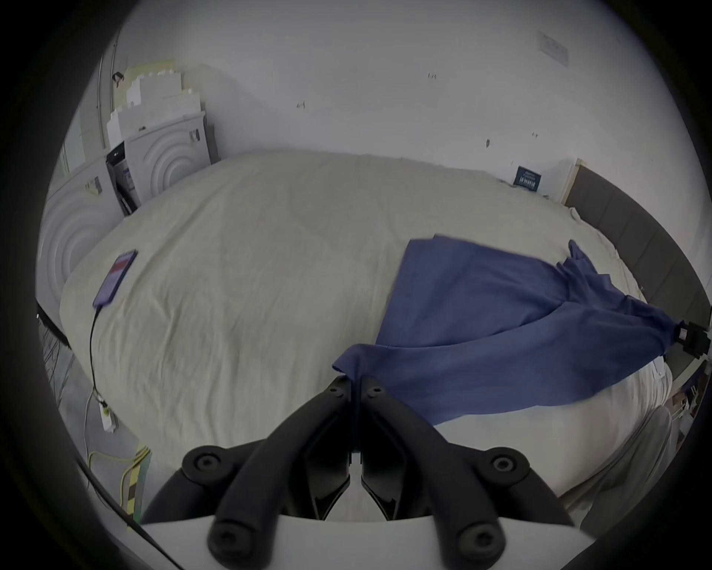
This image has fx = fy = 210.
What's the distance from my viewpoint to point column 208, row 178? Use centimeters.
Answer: 61.2 cm
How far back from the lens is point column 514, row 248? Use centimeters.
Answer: 36.5 cm
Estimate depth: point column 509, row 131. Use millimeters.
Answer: 697 mm
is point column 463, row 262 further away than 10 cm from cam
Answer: yes
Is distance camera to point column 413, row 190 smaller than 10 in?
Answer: no
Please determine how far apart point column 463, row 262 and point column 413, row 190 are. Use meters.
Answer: 0.319 m
